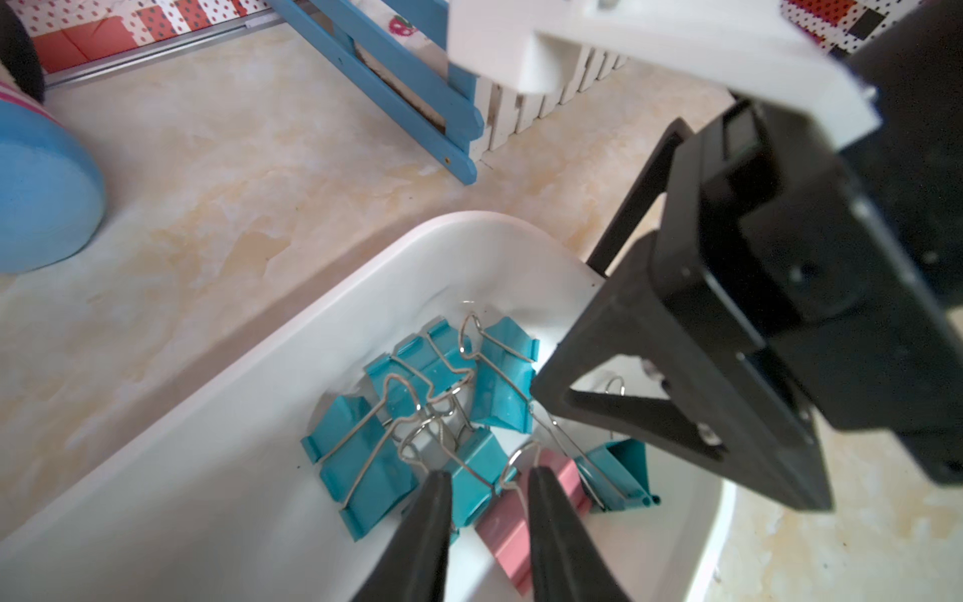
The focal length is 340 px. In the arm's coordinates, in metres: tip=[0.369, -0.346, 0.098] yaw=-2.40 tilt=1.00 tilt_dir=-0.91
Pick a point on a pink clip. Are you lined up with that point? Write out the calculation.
Pink clip: at (503, 525)
Going straight down, the gripper lands at: (467, 495)
Offset right in the picture ≈ 0.016 m
Offset up in the picture ≈ -0.011 m
Picture right, in the arm's axes = (cos(yaw), sin(yaw)) = (cos(-2.40), sin(-2.40)) = (-0.737, -0.675)
Picture up, in the arm's axes = (-sin(yaw), cos(yaw)) = (0.675, -0.737)
Move = offset right × picture right + offset up × picture up = 0.016 × (-0.737, -0.675) + (-0.011) × (0.675, -0.737) = (-0.019, -0.003) m
New position = tip + move = (0.369, -0.346) + (-0.019, -0.003) = (0.350, -0.349) m
Length of the move = √((-0.019)² + (-0.003)²) = 0.019 m
Lined up (within 0.02 m)? 0.019 < 0.02, so yes
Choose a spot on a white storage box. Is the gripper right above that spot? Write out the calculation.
White storage box: at (205, 515)
Going straight down, the gripper lands at: (467, 495)
Offset right in the picture ≈ -0.109 m
Offset up in the picture ≈ -0.008 m
Picture right, in the arm's axes = (cos(yaw), sin(yaw)) = (cos(-2.40), sin(-2.40)) = (-0.737, -0.675)
Picture up, in the arm's axes = (-sin(yaw), cos(yaw)) = (0.675, -0.737)
Move = offset right × picture right + offset up × picture up = -0.109 × (-0.737, -0.675) + (-0.008) × (0.675, -0.737) = (0.075, 0.079) m
New position = tip + move = (0.369, -0.346) + (0.075, 0.079) = (0.444, -0.267) m
Length of the move = √(0.075² + 0.079²) = 0.109 m
Lined up (within 0.02 m)? 0.109 ≥ 0.02, so no
